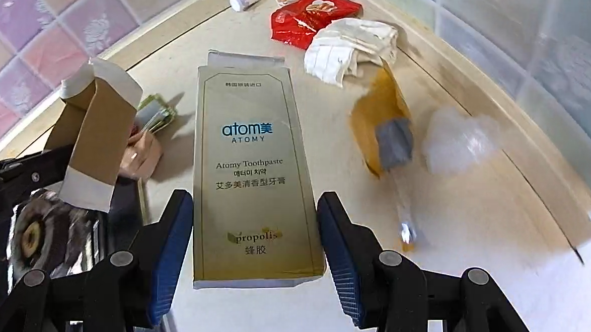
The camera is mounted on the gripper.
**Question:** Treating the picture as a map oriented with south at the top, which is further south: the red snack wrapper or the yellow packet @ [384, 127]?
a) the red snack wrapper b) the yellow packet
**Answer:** a

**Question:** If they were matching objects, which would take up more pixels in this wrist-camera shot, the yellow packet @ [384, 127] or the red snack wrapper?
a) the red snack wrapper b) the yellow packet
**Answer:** b

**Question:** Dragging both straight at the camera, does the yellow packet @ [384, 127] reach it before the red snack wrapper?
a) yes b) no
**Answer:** a

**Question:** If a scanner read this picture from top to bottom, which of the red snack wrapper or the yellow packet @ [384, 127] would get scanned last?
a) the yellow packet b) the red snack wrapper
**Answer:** a

